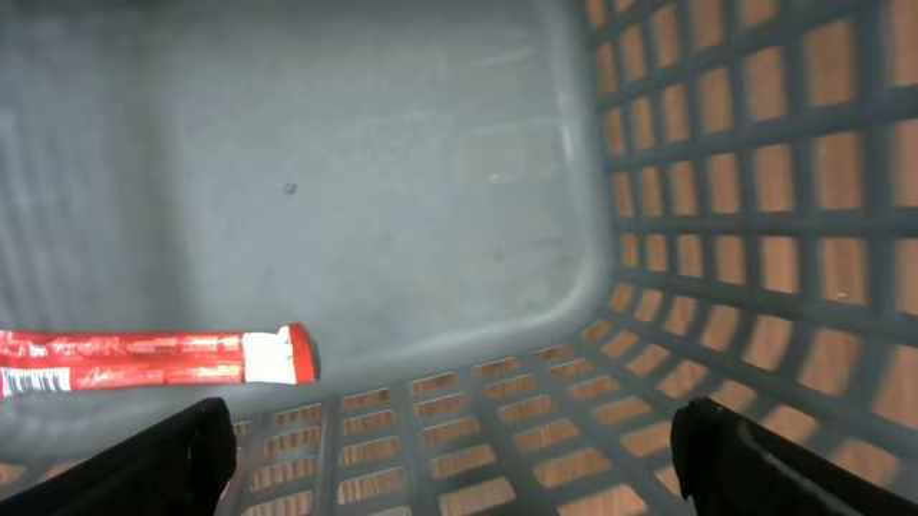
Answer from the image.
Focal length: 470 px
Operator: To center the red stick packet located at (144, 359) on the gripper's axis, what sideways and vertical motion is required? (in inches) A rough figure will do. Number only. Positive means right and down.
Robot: (-6, 3)
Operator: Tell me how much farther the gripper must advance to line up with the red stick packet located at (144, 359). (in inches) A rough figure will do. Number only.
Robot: 5
